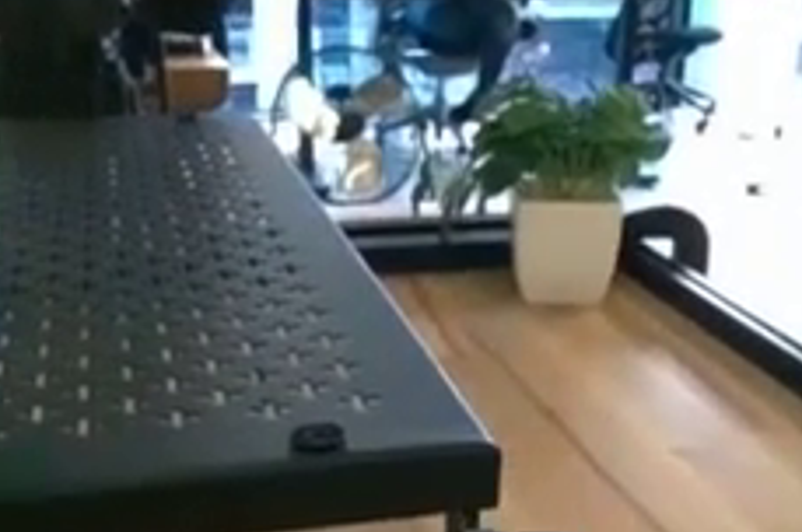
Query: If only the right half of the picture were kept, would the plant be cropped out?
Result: No.
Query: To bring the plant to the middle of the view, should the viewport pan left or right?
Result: Right.
